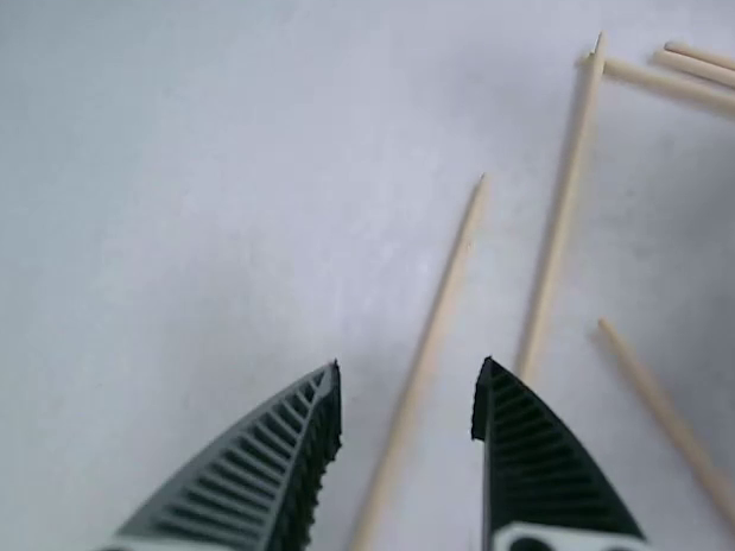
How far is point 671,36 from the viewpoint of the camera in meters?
0.237

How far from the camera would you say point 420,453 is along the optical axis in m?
0.182

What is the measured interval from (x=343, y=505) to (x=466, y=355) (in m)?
0.067

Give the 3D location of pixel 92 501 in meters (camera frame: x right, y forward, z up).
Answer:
(-0.106, 0.207, -0.087)

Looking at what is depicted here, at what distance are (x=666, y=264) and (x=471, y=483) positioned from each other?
0.103m

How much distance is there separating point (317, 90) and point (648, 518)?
9.35 inches

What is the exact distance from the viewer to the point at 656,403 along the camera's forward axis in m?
0.170

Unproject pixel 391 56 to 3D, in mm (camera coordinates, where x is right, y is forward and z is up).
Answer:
(12, 281, 114)

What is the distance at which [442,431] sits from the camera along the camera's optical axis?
0.184 m

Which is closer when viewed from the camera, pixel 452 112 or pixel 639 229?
pixel 639 229

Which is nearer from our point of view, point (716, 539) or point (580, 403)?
point (716, 539)

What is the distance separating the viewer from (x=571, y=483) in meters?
0.088

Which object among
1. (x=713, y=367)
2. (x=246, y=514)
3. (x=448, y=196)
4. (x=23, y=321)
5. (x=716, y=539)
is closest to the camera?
(x=246, y=514)

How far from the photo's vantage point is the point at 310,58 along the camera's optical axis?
11.75 inches

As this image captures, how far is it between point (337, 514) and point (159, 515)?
0.365 ft

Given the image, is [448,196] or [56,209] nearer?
[448,196]

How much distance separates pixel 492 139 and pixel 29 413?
0.774ft

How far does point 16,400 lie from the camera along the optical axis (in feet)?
0.791

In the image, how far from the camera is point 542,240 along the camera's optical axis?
0.682 feet

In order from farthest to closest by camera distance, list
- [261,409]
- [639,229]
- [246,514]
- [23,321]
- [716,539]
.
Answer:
[23,321]
[639,229]
[716,539]
[261,409]
[246,514]

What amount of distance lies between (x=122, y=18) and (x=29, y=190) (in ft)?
0.481

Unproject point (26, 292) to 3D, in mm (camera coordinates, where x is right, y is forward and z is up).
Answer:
(-171, 271, -9)

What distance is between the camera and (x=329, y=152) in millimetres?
261
